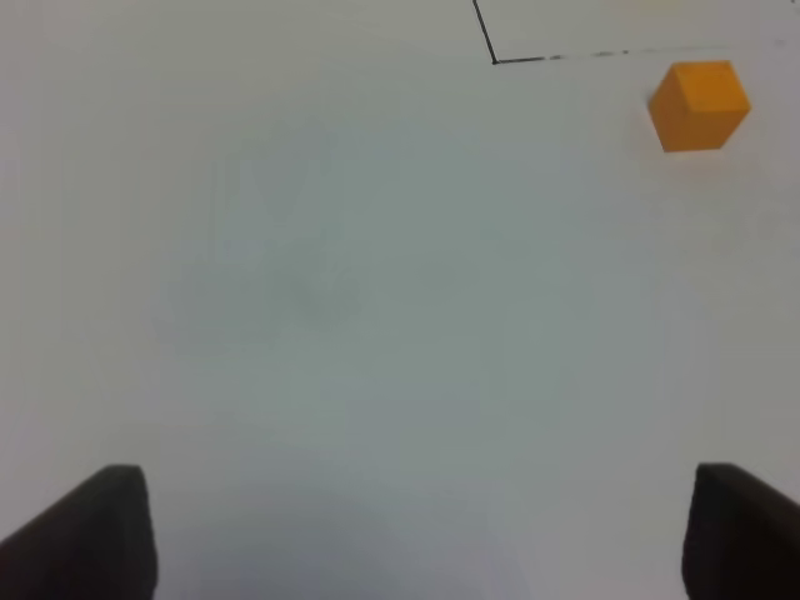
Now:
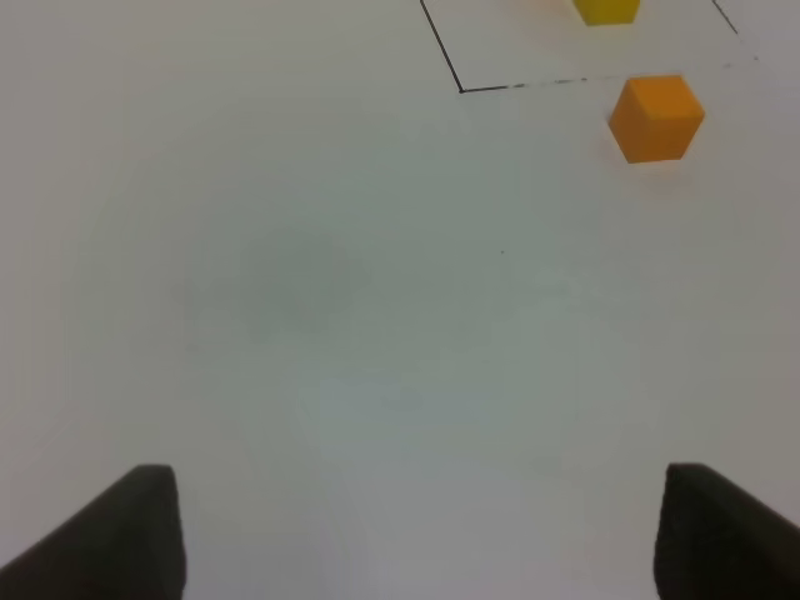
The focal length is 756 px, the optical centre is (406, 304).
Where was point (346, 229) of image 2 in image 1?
[370, 221]
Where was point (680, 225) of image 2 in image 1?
[714, 226]
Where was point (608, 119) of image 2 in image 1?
[647, 101]
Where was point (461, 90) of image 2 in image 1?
[495, 61]
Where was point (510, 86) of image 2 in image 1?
[547, 58]
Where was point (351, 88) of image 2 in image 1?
[379, 56]
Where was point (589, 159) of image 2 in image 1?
[624, 147]
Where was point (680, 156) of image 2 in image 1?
[720, 146]
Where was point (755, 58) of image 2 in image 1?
out of view
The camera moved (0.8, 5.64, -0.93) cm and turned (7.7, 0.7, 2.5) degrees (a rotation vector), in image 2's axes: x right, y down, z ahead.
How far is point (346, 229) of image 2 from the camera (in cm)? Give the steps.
Match in image 1: (370, 221)
Lens distortion: small
Corrected for the turn = (370, 221) rotated by (-7.7, -0.7, -2.5) degrees = (360, 325)
Parallax in y = 325 - 229 = 96 px
Pixels from centre = 325 - 304 = 21 px
Depth = (focal length · move down - pixels from centre · move ahead) / parallax = (756 · 5.64 - 21 · (-0.93)) / 96 = (4263.84 - (-19.53)) / 96 = 4283.37 / 96 = 44.6 cm
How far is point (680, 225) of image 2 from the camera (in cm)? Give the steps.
Match in image 1: (714, 226)
Lens distortion: small
Corrected for the turn = (714, 226) rotated by (-7.7, -0.7, -2.5) degrees = (700, 315)
Parallax in y = 315 - 225 = 90 px
Pixels from centre = 315 - 304 = 11 px
Depth = (focal length · move down - pixels from centre · move ahead) / parallax = (756 · 5.64 - 11 · (-0.93)) / 90 = (4263.84 - (-10.23)) / 90 = 4274.07 / 90 = 47.5 cm
